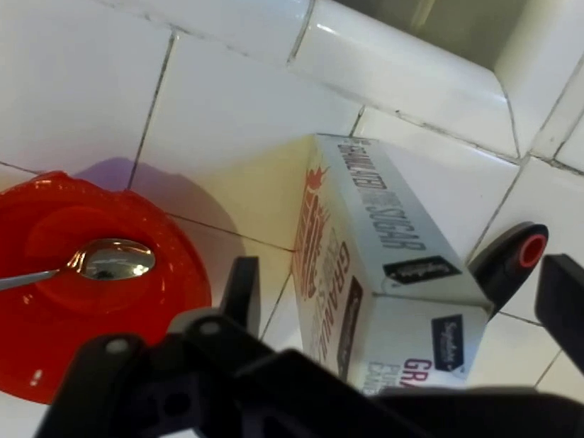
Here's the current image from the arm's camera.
the surface at (x=47, y=346) camera range: 12.8 in
real distance the surface at (x=407, y=218) to the surface at (x=531, y=299): 8.5 in
depth at the surface at (x=531, y=299): 14.6 in
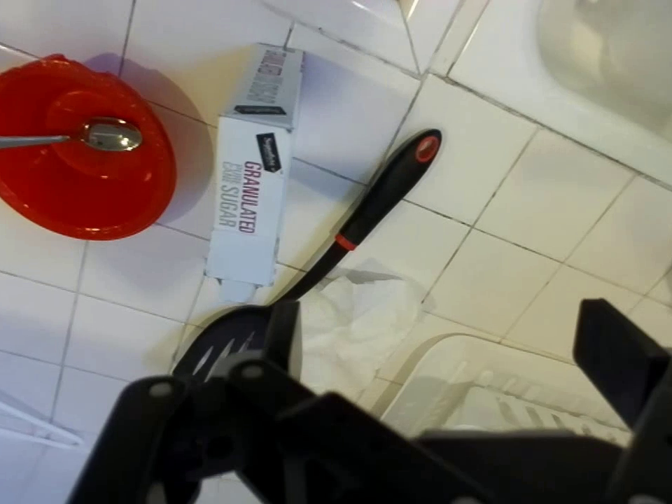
the surface at (x=421, y=171) camera range: 17.5 in
real distance the surface at (x=441, y=479) to the surface at (x=421, y=171): 15.3 in
depth at the surface at (x=433, y=33): 15.8 in
